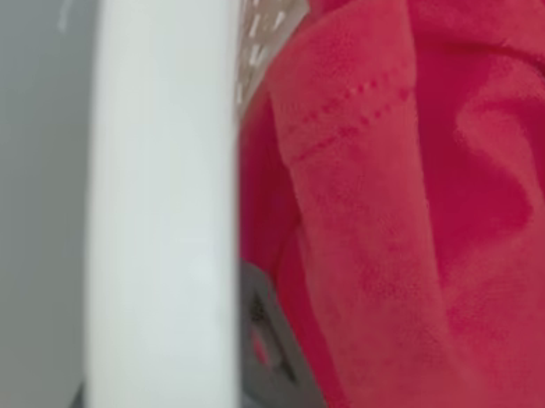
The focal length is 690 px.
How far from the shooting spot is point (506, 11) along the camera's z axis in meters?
0.121

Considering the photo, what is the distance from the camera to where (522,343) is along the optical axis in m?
0.135

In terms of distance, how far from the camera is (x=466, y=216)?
0.123 meters

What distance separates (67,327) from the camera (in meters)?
0.204

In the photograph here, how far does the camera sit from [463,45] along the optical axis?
12.4cm
